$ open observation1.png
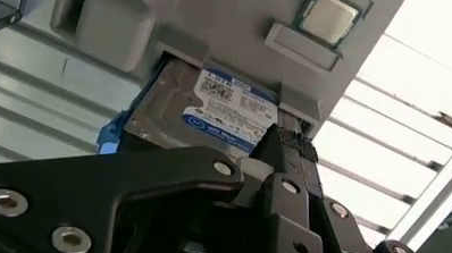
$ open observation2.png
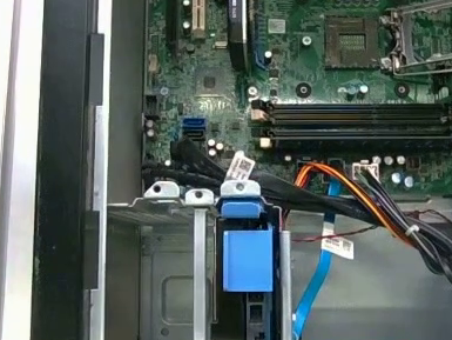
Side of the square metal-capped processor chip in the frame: right.
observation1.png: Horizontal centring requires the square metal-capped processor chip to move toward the left.
